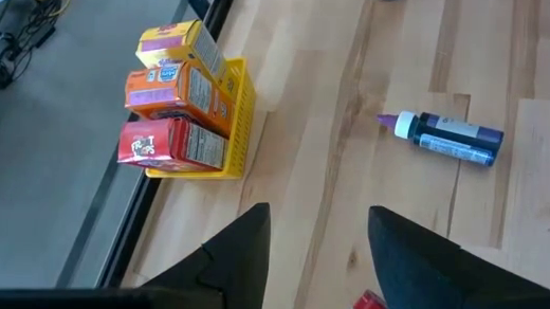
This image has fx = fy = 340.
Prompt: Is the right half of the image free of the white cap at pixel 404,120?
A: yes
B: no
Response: B

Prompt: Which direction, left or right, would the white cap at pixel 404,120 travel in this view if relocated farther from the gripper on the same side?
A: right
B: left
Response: A

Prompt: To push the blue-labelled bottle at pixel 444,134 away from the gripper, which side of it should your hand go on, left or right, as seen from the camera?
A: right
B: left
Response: B

